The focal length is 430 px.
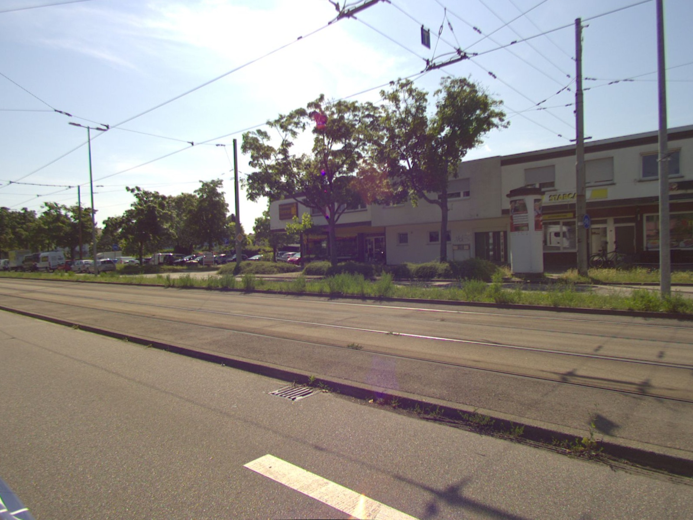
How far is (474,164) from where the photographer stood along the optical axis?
28680mm

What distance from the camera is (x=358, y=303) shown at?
40.8ft

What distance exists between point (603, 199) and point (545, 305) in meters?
17.9

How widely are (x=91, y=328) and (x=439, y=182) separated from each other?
17.5m

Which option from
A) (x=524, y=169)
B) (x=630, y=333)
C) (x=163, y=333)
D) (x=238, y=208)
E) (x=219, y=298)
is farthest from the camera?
(x=238, y=208)

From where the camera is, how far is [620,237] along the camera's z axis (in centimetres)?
2647

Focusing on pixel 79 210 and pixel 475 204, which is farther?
pixel 79 210

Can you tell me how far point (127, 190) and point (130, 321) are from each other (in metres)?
41.8

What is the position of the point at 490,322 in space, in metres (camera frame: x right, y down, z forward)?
(2.86, 1.20, 8.74)

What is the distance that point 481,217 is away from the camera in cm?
2857

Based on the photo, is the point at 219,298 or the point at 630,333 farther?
the point at 219,298

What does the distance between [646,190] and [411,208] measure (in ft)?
45.4

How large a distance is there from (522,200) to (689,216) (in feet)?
48.8

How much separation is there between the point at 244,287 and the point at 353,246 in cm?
2187

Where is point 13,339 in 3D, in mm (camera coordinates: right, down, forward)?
(-6851, 1579, 8589)

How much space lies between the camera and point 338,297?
13721 mm

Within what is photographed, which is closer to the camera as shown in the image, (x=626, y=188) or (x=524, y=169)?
(x=626, y=188)

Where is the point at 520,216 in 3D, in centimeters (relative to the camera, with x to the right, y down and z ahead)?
(802, -193, 2038)

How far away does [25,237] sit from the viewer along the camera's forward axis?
62.1 metres

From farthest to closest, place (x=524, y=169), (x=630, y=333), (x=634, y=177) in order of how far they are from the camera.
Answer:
(x=524, y=169) > (x=634, y=177) > (x=630, y=333)

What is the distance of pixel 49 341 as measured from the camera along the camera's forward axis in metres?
8.35

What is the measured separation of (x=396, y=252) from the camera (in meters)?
35.0

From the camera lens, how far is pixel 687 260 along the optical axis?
940 inches
